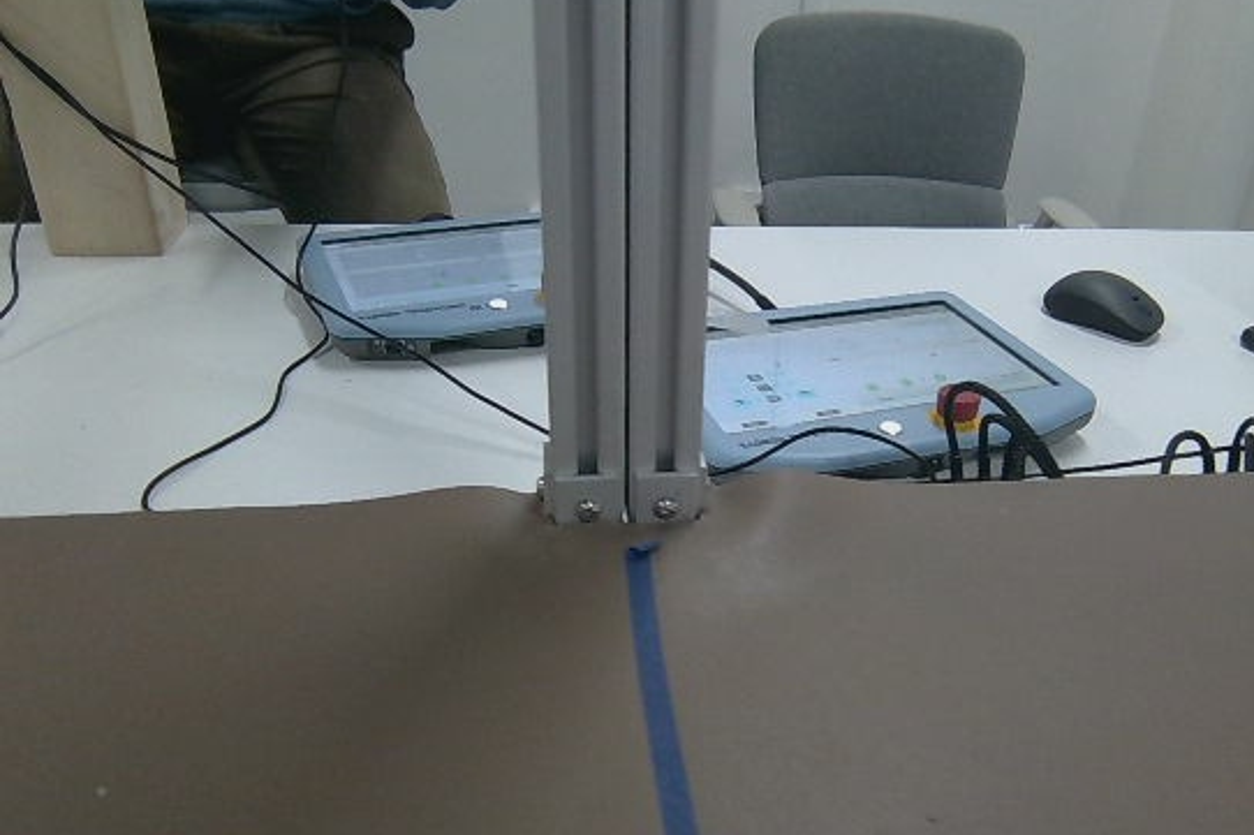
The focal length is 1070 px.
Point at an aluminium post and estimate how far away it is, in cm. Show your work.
Position in the image: (621, 227)
Opposite edges: (544, 238), (709, 238)
Size in the image = 709 - 544 = 165 px
Actual size: about 6.2 cm
Depth = focal length * actual size / size in the image = 1070 * 6.2 / 165 = 40.2 cm
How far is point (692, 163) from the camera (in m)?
0.400
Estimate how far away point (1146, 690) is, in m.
0.392
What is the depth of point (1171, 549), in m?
0.471
